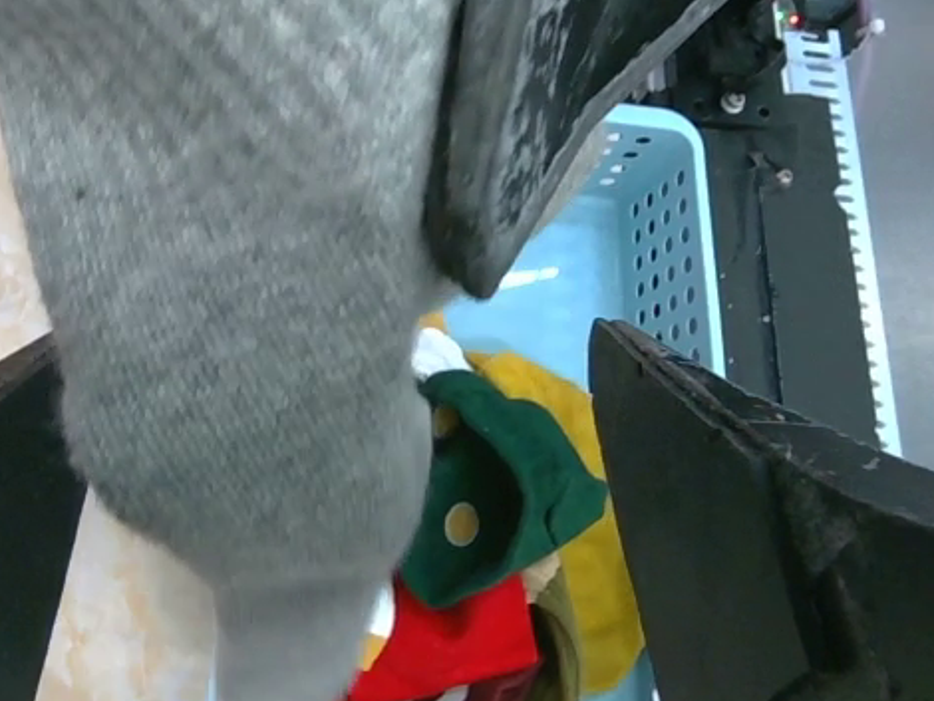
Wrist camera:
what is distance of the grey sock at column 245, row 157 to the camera ~0.071 m
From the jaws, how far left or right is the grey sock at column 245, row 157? left 0.008 m
